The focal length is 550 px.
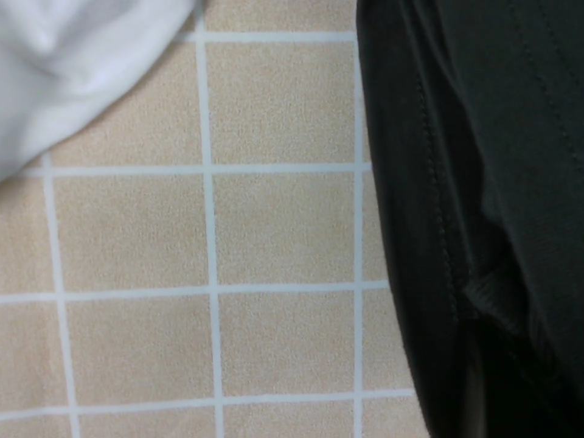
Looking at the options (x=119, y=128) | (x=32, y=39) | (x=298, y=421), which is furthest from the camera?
(x=298, y=421)

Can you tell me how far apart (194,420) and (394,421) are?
6.9 cm

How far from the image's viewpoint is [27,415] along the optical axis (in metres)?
0.18

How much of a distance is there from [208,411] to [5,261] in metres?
0.08

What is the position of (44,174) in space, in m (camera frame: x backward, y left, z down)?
(-0.169, 0.074, -0.013)

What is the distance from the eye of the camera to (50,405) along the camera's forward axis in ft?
0.60

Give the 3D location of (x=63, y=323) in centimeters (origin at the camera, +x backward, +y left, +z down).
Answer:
(-17.8, 7.3, 3.3)

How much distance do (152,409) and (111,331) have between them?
3.1 centimetres

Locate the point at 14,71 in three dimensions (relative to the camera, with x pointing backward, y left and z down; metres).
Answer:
(-0.148, 0.072, -0.039)

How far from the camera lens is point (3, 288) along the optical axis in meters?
0.17

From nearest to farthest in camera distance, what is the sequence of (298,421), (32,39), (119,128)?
(32,39), (119,128), (298,421)

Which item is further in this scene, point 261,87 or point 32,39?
point 261,87

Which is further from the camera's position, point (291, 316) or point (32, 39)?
point (291, 316)

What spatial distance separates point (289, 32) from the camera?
0.17 meters

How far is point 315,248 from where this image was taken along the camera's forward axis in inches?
7.02

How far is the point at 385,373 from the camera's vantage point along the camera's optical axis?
7.42 inches

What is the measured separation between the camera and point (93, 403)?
18.5cm

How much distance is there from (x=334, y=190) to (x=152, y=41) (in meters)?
0.07

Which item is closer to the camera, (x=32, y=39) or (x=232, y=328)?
(x=32, y=39)

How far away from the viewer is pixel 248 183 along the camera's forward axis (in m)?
0.17

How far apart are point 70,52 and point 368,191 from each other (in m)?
0.10

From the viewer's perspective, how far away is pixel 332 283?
0.18 m

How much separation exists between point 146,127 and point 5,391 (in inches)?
3.85
